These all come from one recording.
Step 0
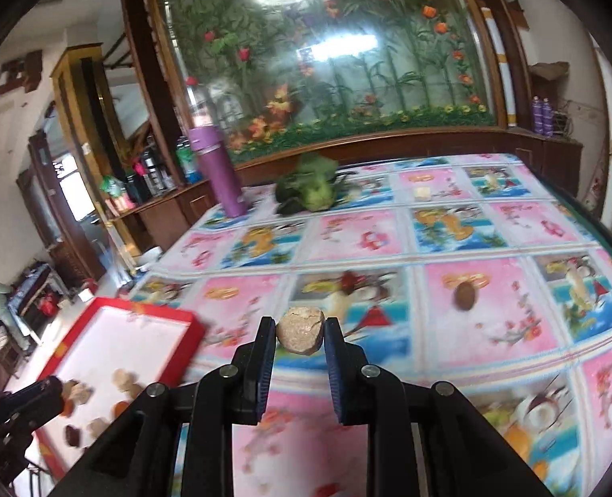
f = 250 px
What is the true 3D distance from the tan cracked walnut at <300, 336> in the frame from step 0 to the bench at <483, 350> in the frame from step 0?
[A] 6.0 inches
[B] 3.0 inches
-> [A]
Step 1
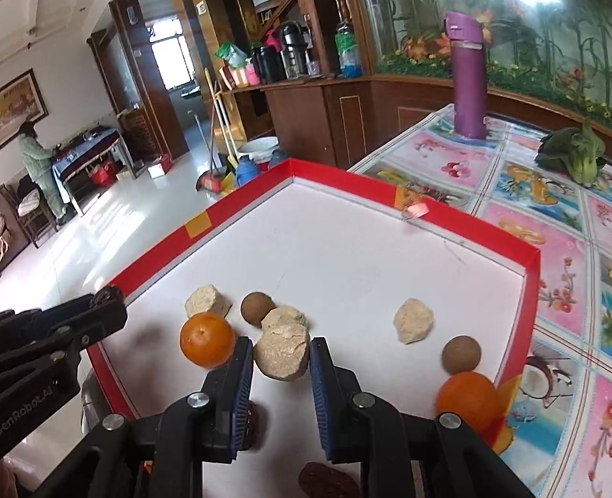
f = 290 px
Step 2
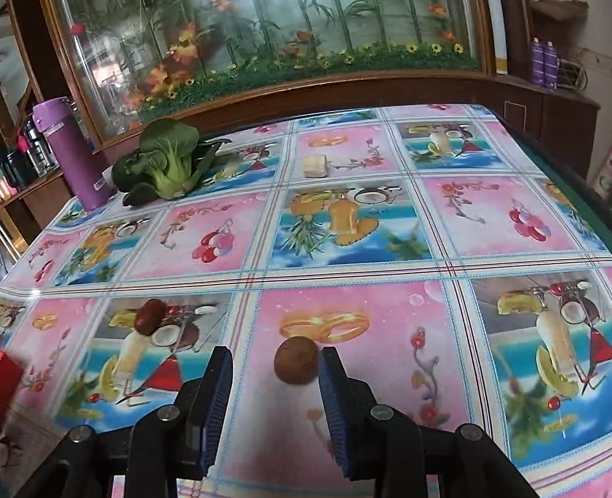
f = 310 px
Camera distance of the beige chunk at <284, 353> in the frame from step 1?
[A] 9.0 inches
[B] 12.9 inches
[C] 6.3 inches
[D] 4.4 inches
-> [D]
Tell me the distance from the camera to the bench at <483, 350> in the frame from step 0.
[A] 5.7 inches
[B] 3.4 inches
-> [A]
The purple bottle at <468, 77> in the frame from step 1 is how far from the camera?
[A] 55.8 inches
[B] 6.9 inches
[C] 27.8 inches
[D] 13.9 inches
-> [D]
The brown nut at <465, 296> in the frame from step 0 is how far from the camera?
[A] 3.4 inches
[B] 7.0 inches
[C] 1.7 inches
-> [B]
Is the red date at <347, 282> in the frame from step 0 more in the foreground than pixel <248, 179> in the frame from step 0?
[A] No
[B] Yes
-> [B]
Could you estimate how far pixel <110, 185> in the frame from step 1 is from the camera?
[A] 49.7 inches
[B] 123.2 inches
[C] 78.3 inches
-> [B]
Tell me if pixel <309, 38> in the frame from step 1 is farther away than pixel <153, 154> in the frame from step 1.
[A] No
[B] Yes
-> [A]
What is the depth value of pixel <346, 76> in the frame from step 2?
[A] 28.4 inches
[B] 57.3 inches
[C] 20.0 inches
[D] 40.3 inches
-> [D]
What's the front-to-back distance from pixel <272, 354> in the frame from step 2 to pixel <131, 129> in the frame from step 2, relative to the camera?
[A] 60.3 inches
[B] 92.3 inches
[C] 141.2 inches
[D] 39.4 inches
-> [D]
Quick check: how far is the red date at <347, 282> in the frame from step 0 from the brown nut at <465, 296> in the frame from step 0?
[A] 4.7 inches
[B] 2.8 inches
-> [A]
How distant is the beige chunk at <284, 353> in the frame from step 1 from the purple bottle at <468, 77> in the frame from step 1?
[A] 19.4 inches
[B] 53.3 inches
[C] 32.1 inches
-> [A]
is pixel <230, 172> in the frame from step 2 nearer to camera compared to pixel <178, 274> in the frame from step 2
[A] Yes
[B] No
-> [B]
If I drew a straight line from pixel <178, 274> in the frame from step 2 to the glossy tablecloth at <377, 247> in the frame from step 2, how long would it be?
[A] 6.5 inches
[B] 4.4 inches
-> [A]
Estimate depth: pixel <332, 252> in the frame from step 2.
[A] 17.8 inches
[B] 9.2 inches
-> [B]
